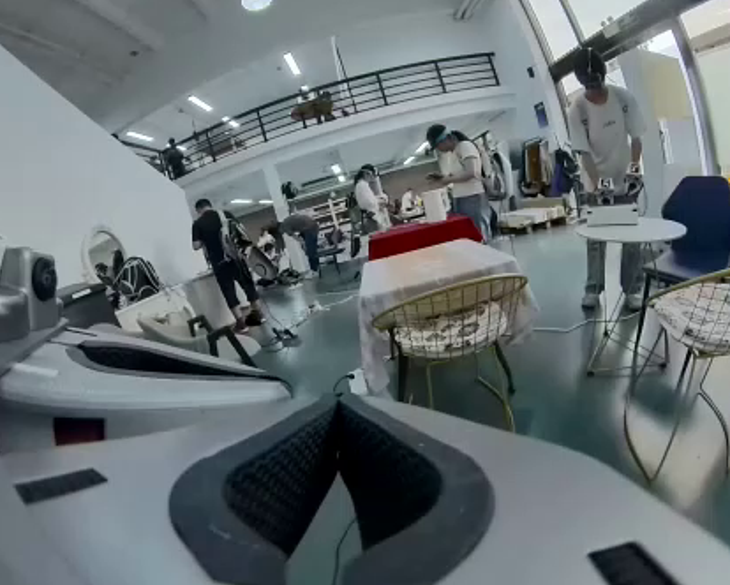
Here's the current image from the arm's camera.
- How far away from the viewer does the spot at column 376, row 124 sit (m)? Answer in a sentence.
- The distance between the lens and the spot at column 376, row 124 is 4.54 m.
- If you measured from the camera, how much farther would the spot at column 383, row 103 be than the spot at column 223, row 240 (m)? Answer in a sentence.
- The camera's distance to the spot at column 383, row 103 is greater than its distance to the spot at column 223, row 240 by 1.93 m.
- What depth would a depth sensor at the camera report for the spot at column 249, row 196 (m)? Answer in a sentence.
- The estimated depth of the spot at column 249, row 196 from the camera is 5.17 m.
